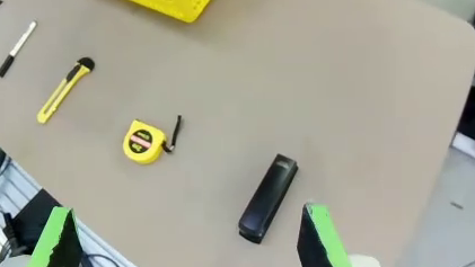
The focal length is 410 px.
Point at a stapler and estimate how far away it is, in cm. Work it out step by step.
Position in the image: (267, 198)
Opposite edges: (246, 238), (288, 158)
Span in the image = √((288 − 246)² + (238 − 158)²) = 90 px
Real span ≈ 11.6 cm
Depth = focal length × real span / span in the image = 410 × 11.6 / 90 = 52.8 cm
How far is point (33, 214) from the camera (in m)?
0.769
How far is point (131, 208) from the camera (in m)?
0.582
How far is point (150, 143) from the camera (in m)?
0.600
